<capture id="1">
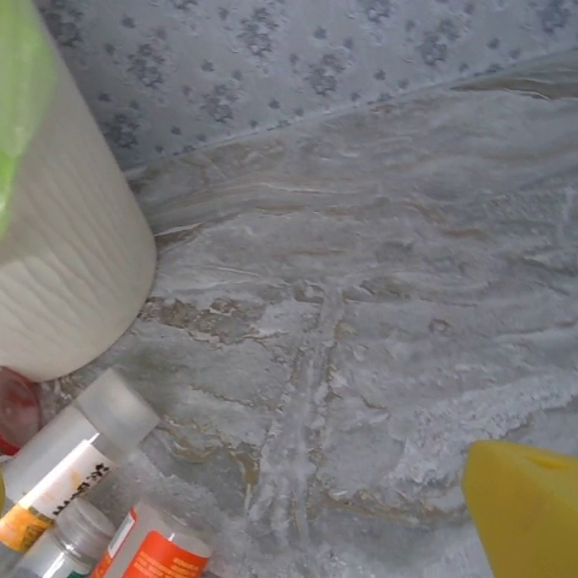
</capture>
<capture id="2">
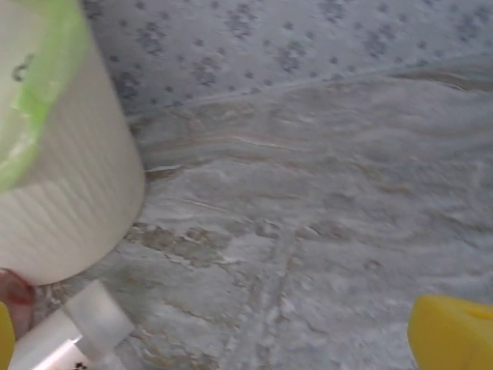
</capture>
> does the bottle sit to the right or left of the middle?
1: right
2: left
2
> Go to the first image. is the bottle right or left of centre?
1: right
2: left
2
